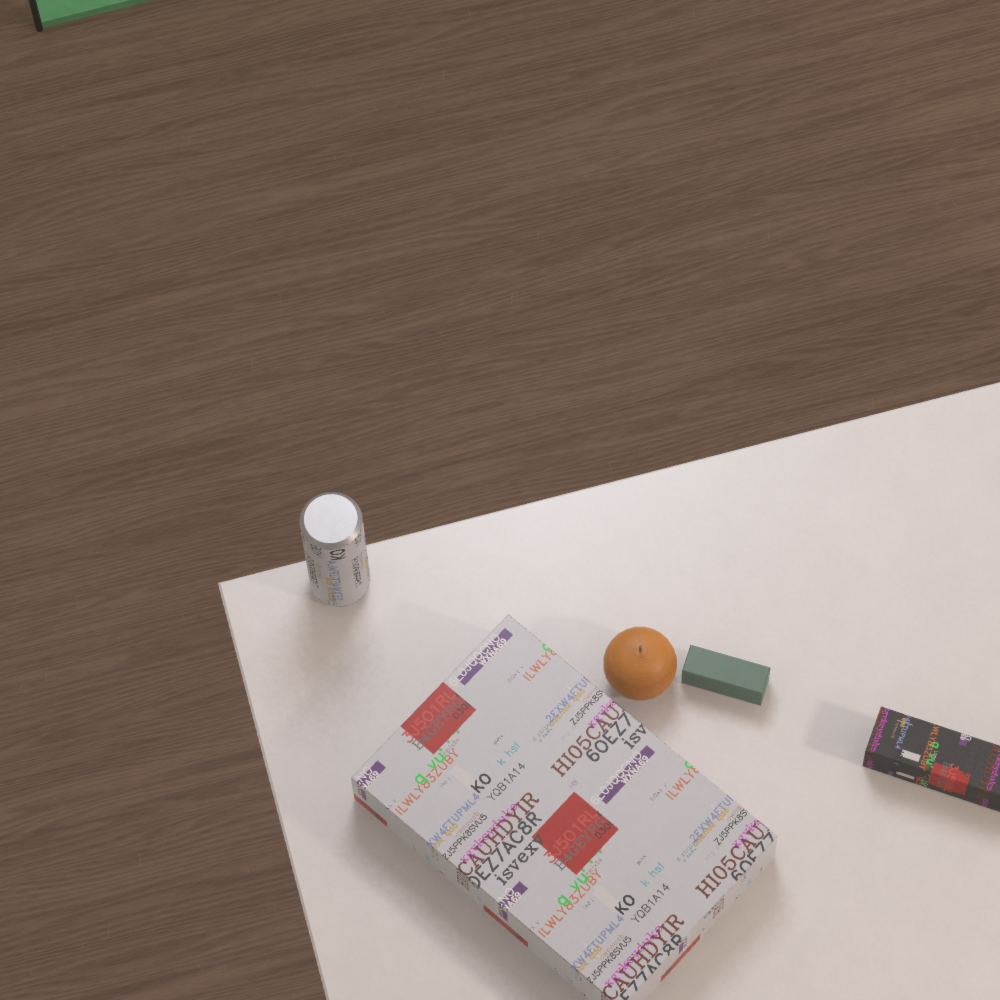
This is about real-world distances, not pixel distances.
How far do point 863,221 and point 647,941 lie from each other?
1.507 metres

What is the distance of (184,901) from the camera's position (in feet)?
13.471

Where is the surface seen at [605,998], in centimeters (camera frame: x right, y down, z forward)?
(8.6, 40.8, 311.0)

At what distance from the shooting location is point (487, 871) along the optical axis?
314.6 cm

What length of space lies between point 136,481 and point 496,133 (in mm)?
605

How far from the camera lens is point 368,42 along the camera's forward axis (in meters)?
4.538

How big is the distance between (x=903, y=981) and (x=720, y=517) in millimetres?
446

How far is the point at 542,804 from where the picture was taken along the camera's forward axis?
10.397 feet

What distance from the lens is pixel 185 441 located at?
14.203ft

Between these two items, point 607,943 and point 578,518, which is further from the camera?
point 578,518

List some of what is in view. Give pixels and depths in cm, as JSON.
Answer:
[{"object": "block", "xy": [725, 675], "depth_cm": 323.9}, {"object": "can", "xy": [335, 548], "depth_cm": 318.5}]

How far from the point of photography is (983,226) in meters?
4.419

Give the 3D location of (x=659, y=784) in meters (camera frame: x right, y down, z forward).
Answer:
(0.133, 0.238, 3.174)

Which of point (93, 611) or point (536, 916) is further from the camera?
point (93, 611)

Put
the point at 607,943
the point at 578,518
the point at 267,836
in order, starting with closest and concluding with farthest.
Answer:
the point at 607,943
the point at 578,518
the point at 267,836

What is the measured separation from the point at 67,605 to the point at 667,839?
1.271m

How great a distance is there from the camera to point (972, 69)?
450.5 centimetres

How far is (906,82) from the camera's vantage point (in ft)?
14.762
